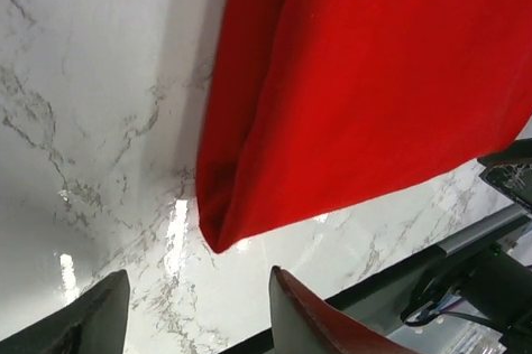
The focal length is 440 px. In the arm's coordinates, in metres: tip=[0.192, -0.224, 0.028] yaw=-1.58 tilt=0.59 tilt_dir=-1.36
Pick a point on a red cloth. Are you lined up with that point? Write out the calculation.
Red cloth: pixel (376, 71)
Where the gripper would land: (163, 238)
Error right in the image ≈ 0.069 m
Error up in the image ≈ 0.056 m
Image right, in the arm's axes = (cos(yaw), sin(yaw)) = (cos(-1.58), sin(-1.58)) = (-0.009, -1.000)
Image up, in the arm's axes = (-sin(yaw), cos(yaw)) = (1.000, -0.009)
Move = error right × image right + error up × image up = 0.069 × (-0.009, -1.000) + 0.056 × (1.000, -0.009) = (0.055, -0.070) m
New position = tip + move = (0.192, -0.224) + (0.055, -0.070) = (0.247, -0.294) m
Length of the move = √(0.055² + (-0.070)²) = 0.089 m
Lined up (within 0.02 m)? 0.089 ≥ 0.02, so no
